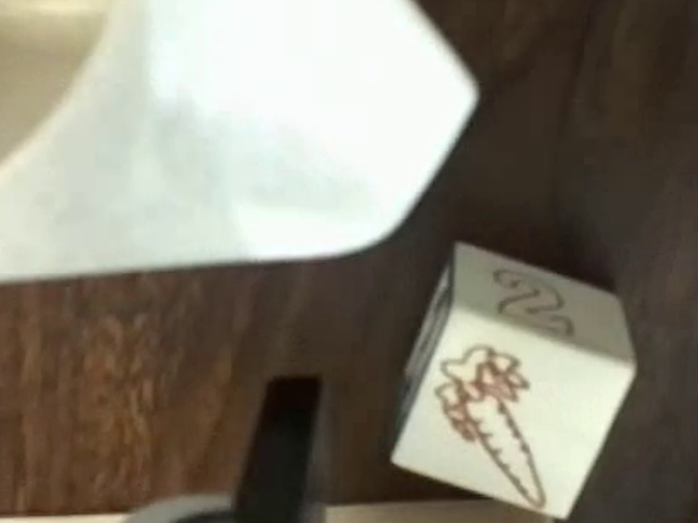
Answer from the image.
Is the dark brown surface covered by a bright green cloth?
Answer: No
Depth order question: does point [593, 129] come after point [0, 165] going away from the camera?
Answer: yes
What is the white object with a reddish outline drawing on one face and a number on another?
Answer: A toy block
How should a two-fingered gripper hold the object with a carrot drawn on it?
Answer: By two opposite flat faces
